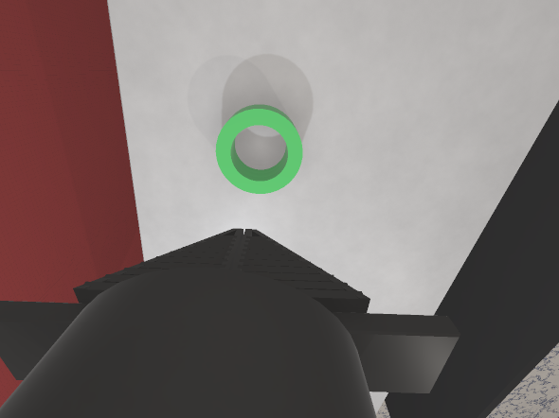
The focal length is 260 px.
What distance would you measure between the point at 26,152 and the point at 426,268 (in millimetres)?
878

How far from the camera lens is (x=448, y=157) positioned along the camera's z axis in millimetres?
405

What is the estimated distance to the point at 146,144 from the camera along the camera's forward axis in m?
0.378

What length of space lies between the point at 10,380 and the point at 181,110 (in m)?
0.742

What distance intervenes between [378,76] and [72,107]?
77.0cm

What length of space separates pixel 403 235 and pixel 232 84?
0.380m

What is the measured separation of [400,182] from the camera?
1.383 ft

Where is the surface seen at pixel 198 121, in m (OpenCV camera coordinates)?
(-0.115, -0.125, 0.365)

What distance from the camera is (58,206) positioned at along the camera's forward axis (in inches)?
26.39

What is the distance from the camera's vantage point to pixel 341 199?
0.432m

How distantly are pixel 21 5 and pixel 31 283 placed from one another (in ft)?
1.979

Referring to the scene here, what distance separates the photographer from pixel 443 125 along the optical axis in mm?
381

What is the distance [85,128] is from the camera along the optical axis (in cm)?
74.4

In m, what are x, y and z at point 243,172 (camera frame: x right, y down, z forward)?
(-0.051, -0.052, 0.365)

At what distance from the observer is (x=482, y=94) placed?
14.29 inches

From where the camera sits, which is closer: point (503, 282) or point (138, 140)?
point (138, 140)

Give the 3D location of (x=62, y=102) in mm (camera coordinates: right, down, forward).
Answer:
(-550, -271, 647)

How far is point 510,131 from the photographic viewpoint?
390mm

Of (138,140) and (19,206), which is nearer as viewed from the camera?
(138,140)

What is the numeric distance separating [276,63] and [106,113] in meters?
0.762
